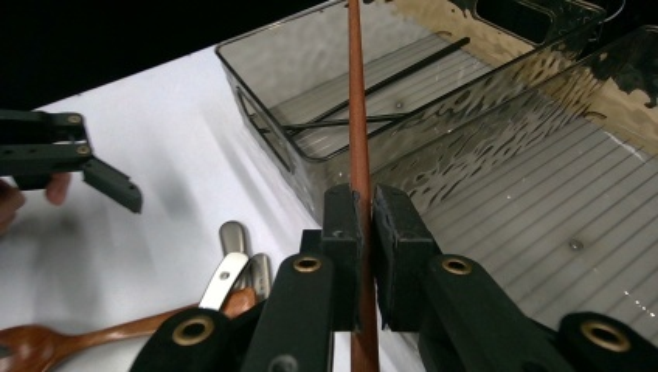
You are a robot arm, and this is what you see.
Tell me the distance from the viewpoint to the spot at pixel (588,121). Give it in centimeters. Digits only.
28.3

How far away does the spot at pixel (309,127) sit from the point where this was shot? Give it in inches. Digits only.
12.0

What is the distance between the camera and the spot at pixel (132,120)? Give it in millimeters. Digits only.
342

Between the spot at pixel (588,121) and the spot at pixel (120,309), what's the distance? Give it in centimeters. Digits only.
38.7

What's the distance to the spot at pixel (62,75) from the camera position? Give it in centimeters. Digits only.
40.0

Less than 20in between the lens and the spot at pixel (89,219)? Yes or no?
Yes

